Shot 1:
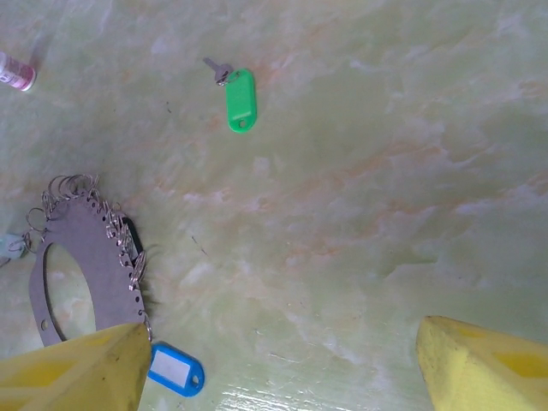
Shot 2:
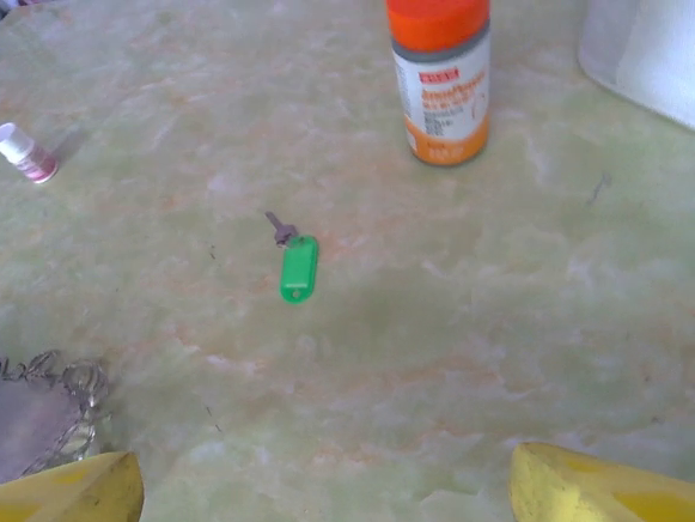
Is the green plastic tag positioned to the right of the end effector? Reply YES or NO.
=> NO
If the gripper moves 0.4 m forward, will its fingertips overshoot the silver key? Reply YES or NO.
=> YES
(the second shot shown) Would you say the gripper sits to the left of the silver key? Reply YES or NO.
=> NO
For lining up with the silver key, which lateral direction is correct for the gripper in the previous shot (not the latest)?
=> left
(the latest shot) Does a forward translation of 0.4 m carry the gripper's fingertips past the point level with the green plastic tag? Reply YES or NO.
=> YES
